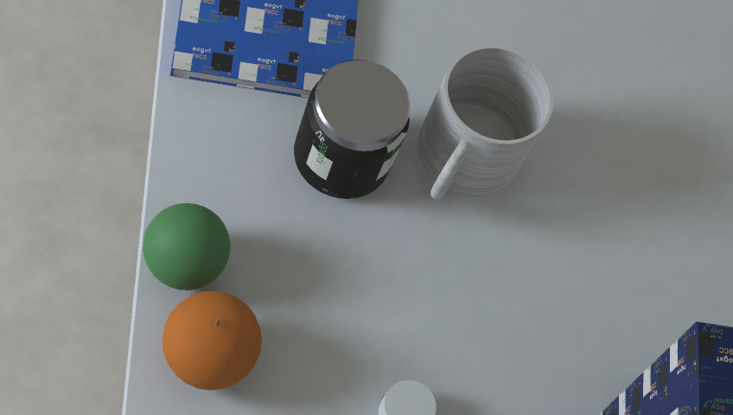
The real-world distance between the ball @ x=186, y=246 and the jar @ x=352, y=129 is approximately 15.5 cm.
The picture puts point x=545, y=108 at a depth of 124.2 cm.
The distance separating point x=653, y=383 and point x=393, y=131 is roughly 27.2 cm.
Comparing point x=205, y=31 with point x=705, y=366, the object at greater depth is point x=205, y=31.
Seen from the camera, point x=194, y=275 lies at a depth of 116.6 cm.
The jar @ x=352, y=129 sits 118.7 cm from the camera.
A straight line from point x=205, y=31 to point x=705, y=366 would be 51.1 cm long.
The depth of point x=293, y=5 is 132.5 cm.
